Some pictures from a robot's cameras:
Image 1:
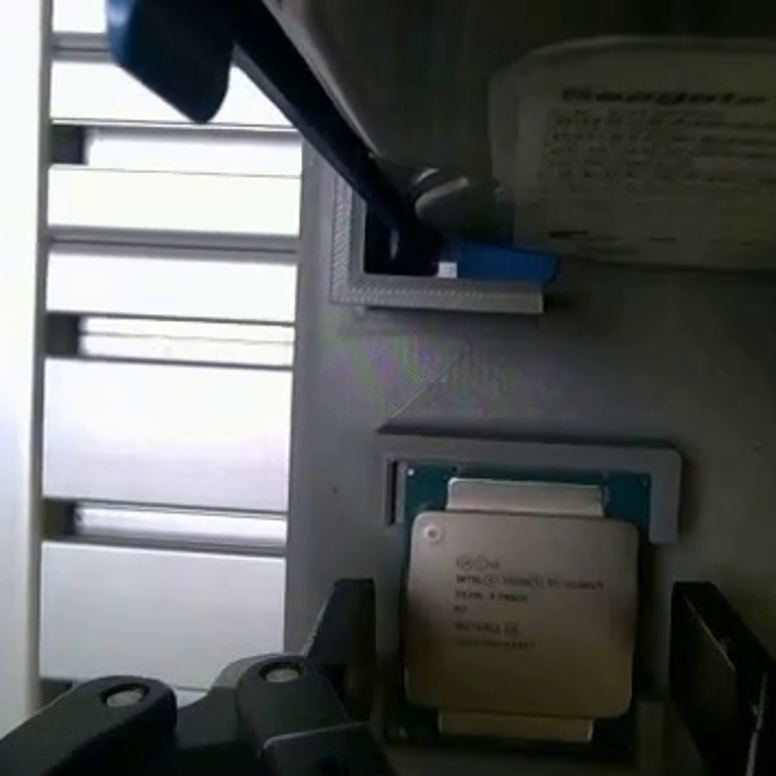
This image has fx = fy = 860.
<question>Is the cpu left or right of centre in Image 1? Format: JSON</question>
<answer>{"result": "right"}</answer>
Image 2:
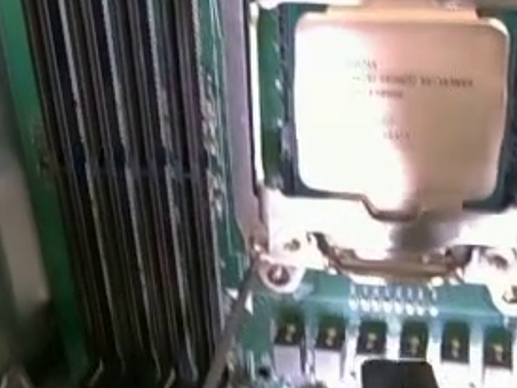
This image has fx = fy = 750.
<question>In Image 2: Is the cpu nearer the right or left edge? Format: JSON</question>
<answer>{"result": "right"}</answer>
